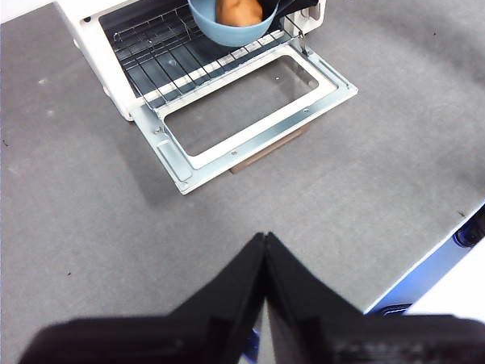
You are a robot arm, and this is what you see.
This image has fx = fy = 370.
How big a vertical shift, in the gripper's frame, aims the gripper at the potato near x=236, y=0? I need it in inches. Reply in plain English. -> It's 4.4 inches up.
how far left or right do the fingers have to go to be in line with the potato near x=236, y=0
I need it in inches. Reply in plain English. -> For the potato near x=236, y=0: 1.4 inches to the left.
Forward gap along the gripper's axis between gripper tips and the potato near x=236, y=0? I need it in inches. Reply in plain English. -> Estimated 16.5 inches.
